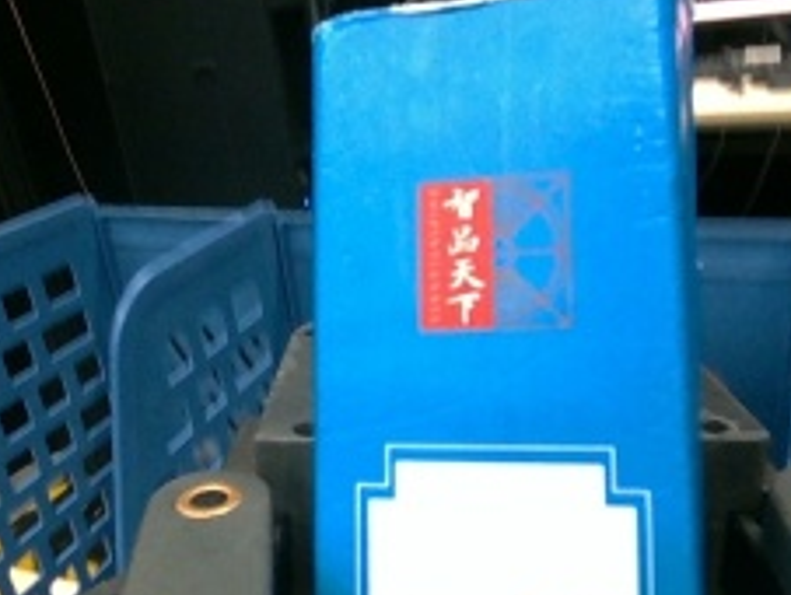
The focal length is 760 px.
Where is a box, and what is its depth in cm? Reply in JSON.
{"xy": [509, 498], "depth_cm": 6.9}
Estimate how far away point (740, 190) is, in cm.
183.2
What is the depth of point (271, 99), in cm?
148.0
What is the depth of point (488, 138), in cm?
7.1
